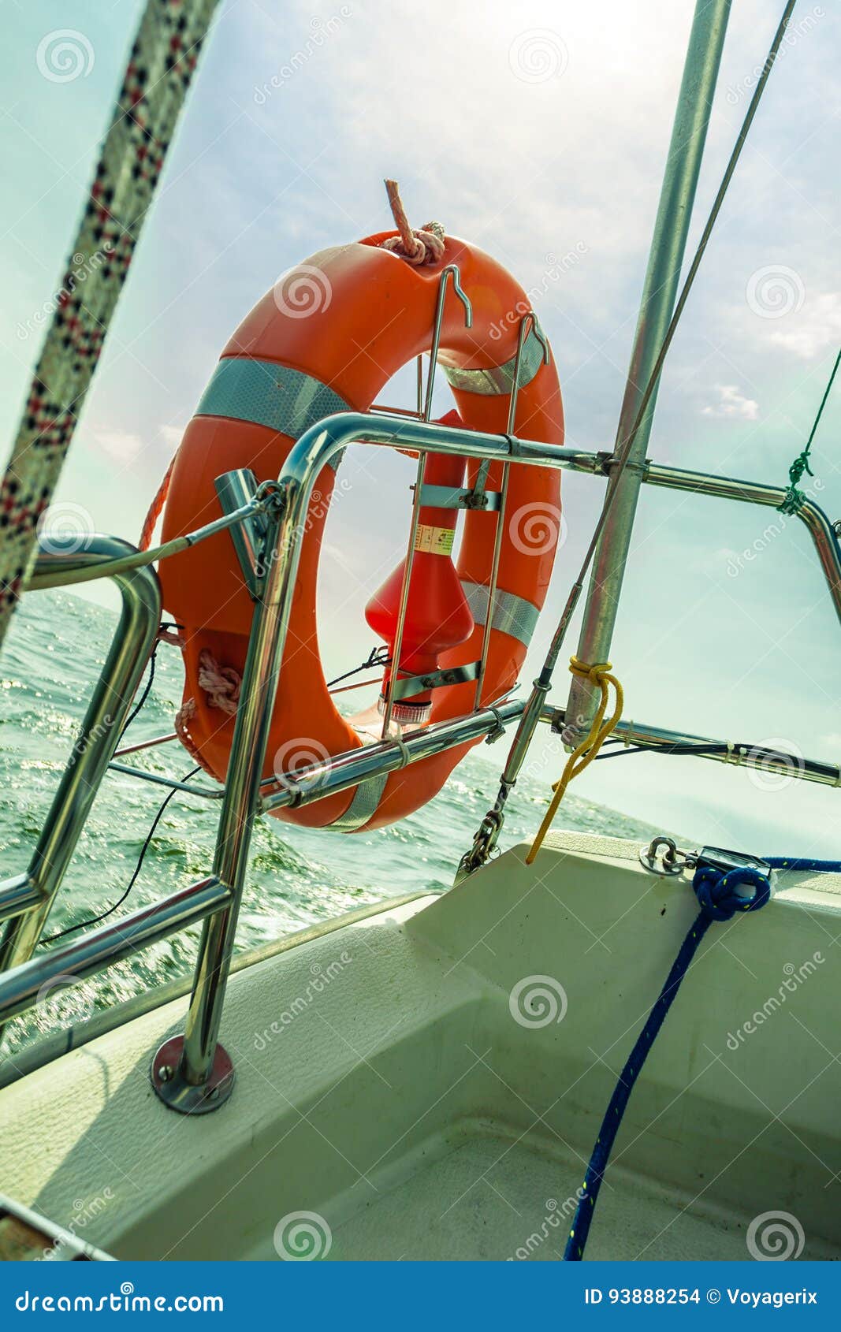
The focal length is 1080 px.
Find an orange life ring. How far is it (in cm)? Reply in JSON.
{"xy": [262, 434], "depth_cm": 115.0}
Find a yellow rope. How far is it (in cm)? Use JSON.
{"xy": [586, 742], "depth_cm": 114.1}
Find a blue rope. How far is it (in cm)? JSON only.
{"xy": [712, 909], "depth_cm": 108.6}
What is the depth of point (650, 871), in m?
1.133
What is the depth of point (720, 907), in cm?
108.2
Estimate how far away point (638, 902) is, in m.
1.122
